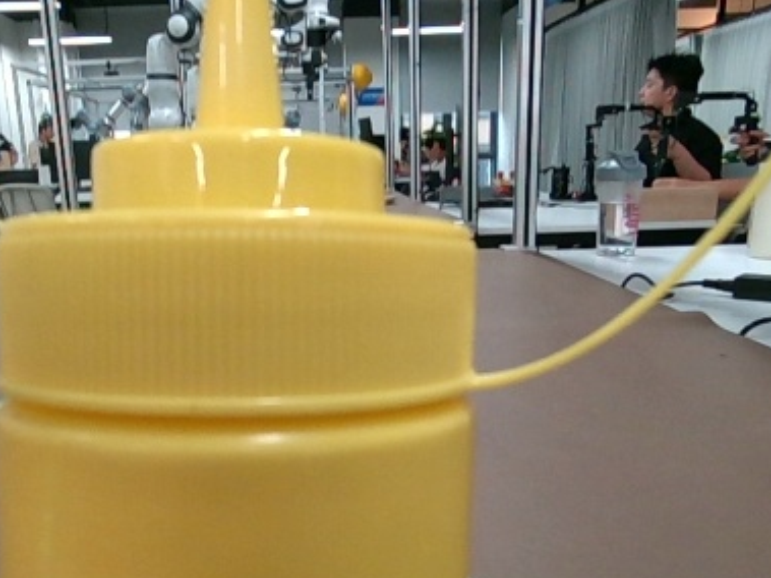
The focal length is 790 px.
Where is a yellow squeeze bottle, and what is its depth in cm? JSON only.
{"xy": [234, 420], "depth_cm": 7.6}
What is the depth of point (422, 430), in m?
0.082
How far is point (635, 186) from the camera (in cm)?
152.1
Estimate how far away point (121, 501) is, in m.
0.076
